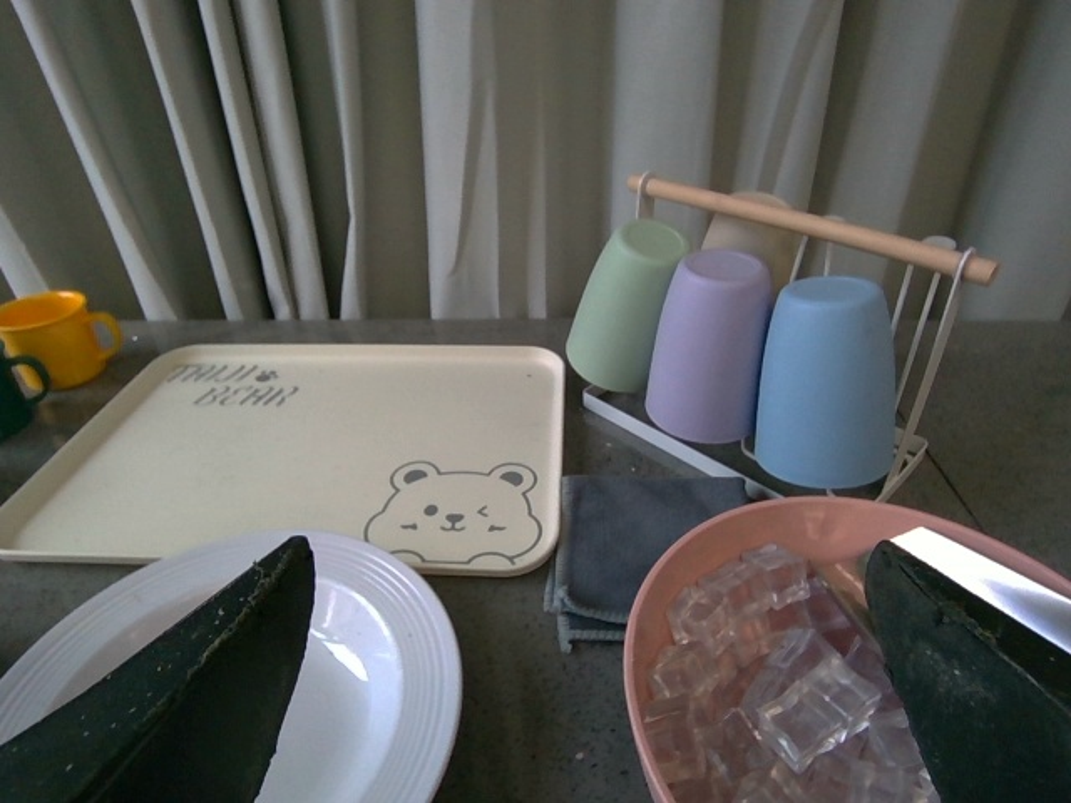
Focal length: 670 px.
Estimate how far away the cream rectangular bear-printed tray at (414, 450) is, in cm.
51.0
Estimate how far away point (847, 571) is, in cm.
30.9
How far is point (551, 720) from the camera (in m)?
0.322
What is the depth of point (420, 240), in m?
0.663
